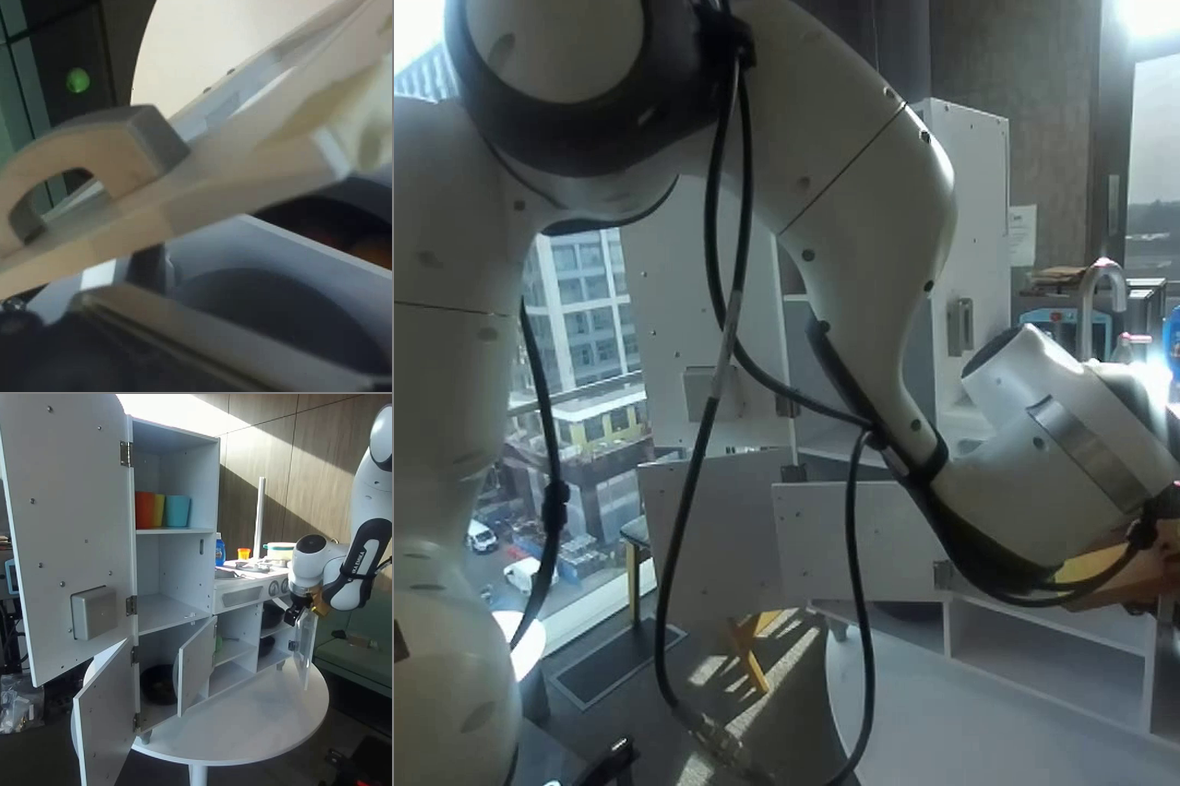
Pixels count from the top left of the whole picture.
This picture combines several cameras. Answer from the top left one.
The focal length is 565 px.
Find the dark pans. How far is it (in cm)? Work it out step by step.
Location: (293, 300)
Endpoints: (199, 275), (379, 346)
Span in the image = sqrt((379 - 199)**2 + (346 - 275)**2) = 193 px
True span ~ 10.2 cm
Distance from the camera = focal length * true span / span in the image = 565 * 10.2 / 193 = 29.9 cm
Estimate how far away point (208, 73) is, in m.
0.569
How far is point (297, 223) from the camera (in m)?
0.396
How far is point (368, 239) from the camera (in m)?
0.378
